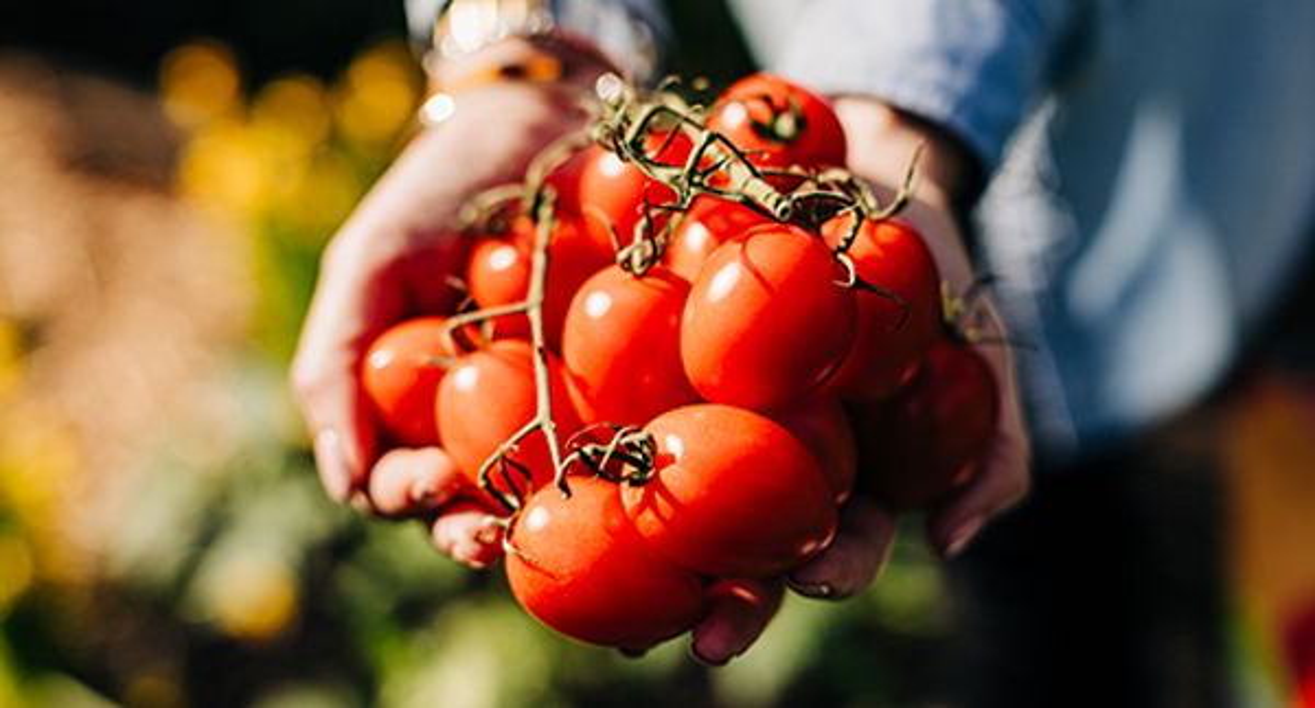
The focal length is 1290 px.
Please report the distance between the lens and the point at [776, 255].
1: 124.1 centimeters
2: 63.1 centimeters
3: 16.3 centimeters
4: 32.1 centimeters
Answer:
4: 32.1 centimeters
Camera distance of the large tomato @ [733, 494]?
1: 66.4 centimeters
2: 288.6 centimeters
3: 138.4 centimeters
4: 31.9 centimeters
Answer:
4: 31.9 centimeters
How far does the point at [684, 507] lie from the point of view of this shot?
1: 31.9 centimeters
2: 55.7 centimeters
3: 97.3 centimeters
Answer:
1: 31.9 centimeters
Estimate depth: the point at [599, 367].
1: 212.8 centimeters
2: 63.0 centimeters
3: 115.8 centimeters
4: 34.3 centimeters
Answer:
4: 34.3 centimeters
